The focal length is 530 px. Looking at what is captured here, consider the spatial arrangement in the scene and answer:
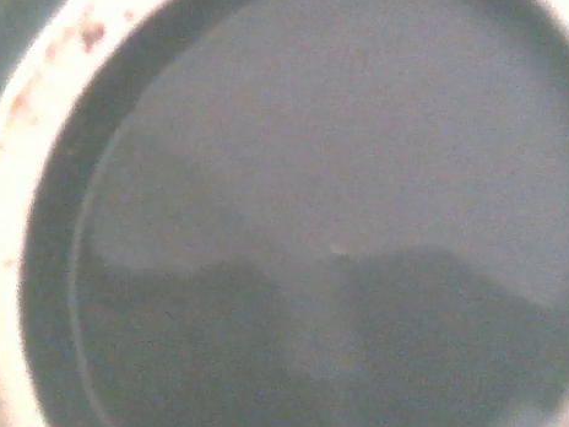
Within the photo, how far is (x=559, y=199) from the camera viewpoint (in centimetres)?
7.1

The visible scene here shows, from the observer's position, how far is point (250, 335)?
0.216 feet

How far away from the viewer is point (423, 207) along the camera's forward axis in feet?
0.224

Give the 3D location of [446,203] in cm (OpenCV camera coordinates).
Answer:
(2.1, -0.1, 6.9)

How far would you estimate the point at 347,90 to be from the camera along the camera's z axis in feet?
0.216

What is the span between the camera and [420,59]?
0.066m

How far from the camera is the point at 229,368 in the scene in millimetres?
66

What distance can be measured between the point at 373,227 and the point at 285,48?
2.5cm

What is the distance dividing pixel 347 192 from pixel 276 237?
1.1cm

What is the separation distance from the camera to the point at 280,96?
0.065 m

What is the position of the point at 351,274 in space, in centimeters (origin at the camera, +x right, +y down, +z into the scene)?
(0.8, 0.8, 6.7)

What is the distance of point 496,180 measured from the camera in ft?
0.228

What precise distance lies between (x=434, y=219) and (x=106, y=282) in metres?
0.042

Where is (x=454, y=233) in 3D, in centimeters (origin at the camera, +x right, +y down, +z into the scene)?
(2.2, 0.3, 6.9)

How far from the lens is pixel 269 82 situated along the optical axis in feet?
0.212
